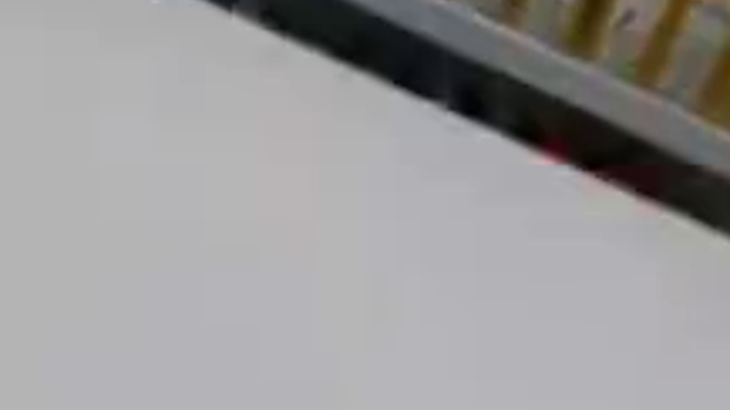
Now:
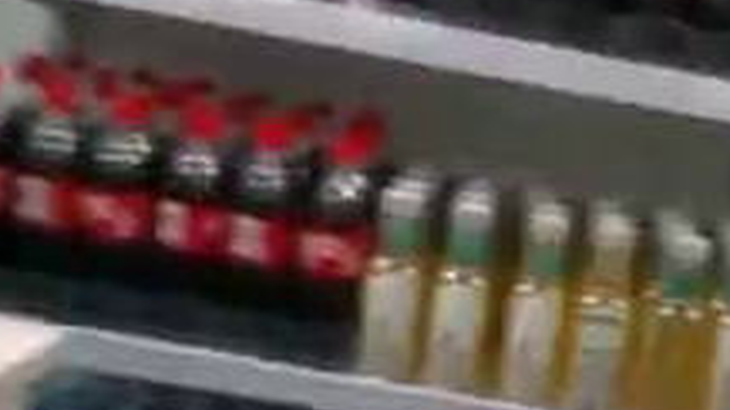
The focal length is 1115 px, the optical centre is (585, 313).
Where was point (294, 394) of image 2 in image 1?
[377, 2]
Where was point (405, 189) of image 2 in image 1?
out of view
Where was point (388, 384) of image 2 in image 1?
[479, 17]
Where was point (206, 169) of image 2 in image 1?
out of view
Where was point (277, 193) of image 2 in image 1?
out of view
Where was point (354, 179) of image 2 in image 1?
out of view
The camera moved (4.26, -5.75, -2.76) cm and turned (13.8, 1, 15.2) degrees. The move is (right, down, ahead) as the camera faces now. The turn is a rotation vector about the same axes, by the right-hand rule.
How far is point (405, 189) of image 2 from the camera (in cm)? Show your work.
Match in image 1: out of view, so can't triangulate
Depth ≈ 113.0 cm
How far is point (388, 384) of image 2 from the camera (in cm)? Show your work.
Match in image 1: (479, 17)
Lens distortion: small
With the camera's turn undone = (479, 17) rotated by (-13.8, -1, -15.2) degrees = (426, 328)
Shift in y = 328 - 384 = -56 px
Pixels from centre = 328 - 313 = 15 px
Depth = (focal length × move down - pixels from centre × move ahead) / shift = (1115 × (-5.75) - 15 × (-2.76)) / (-56) = (-6411.25 - (-41.4)) / (-56) = -6369.85 / (-56) = 113.7 cm
